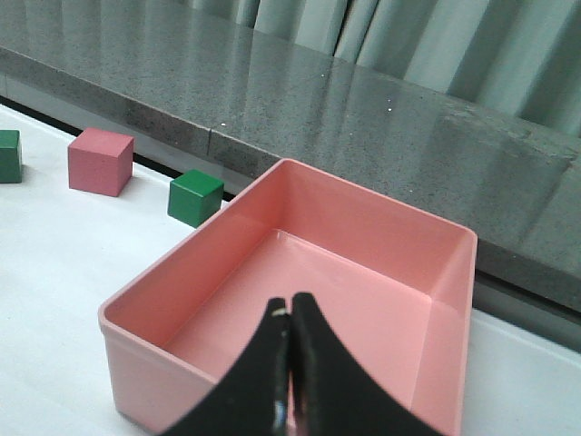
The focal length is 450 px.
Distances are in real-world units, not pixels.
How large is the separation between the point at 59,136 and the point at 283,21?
70.3 cm

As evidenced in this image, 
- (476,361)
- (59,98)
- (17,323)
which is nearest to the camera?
(17,323)

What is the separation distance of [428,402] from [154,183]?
436 mm

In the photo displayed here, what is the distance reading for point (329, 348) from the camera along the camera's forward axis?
0.09 m

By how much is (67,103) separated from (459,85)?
2.783 ft

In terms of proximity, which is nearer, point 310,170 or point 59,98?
point 310,170

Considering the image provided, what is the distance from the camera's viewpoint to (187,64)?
0.78 m

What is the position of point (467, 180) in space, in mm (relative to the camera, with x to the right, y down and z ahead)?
(257, -39, 644)

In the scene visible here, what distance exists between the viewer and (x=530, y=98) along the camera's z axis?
101.7 cm

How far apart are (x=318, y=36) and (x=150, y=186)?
0.69m

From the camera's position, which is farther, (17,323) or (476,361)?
(476,361)

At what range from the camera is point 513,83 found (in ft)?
3.38

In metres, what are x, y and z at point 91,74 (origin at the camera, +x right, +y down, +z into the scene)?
(-0.279, -0.190, 0.641)

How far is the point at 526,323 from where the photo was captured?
0.54 metres

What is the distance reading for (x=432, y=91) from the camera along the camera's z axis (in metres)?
1.05

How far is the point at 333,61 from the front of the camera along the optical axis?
1.07 m

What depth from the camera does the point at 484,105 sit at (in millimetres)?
1078

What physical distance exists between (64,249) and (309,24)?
86.5 centimetres

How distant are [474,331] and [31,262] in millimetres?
482

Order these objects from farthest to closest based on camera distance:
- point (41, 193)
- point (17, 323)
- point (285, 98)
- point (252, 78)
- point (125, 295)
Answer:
point (252, 78)
point (285, 98)
point (41, 193)
point (17, 323)
point (125, 295)

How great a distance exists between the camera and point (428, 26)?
1070mm

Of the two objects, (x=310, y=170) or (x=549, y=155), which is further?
(x=549, y=155)

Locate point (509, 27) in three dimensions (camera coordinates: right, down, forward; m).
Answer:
(0.497, -0.402, 1.010)
